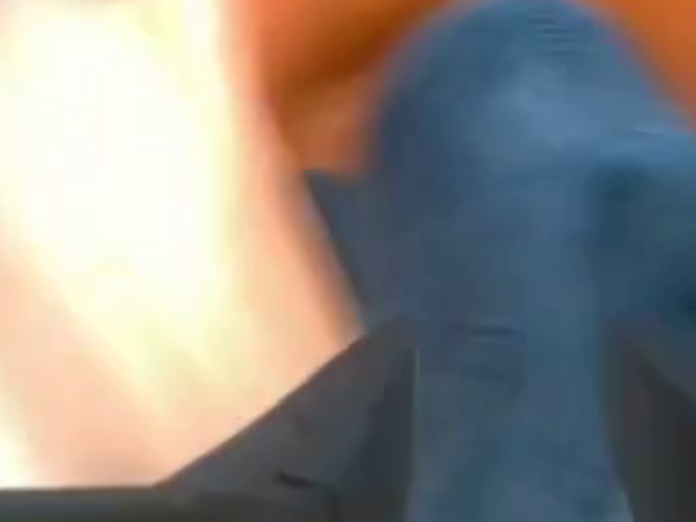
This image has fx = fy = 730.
Query: In the actual world, the spot at (x=340, y=27) is how far from the spot at (x=126, y=134), in inches? Tell me briefly.
Result: About 3.8 inches, straight-line.
Query: Can you tell if the spot at (x=648, y=514) is more than 7.8 inches away from the camera? Return a boolean.
Result: false
Query: please estimate depth for the spot at (x=364, y=378)
Report lengths in inches. Tell me briefly.
Result: Somewhere near 3.2 inches.
Query: Could you work out the distance between the spot at (x=335, y=110) and the spot at (x=648, y=514), in inches? Tell me briefly.
Result: Roughly 8.8 inches in a straight line.
